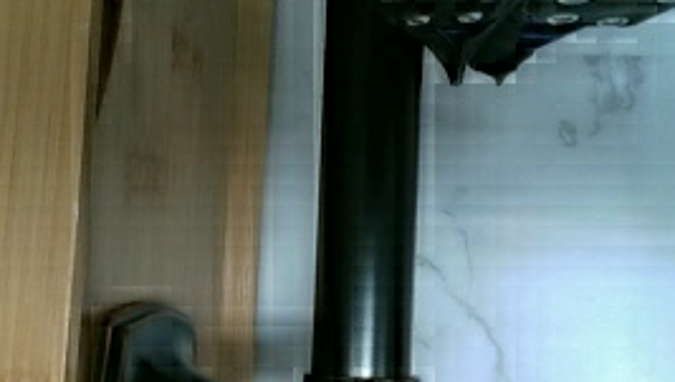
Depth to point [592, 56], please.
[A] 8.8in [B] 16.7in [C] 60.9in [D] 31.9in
A
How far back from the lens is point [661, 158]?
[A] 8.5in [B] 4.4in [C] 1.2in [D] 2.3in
A
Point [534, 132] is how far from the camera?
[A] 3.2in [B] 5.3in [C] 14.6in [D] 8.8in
D
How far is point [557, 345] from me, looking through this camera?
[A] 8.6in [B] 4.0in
A
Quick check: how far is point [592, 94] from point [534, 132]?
0.7in
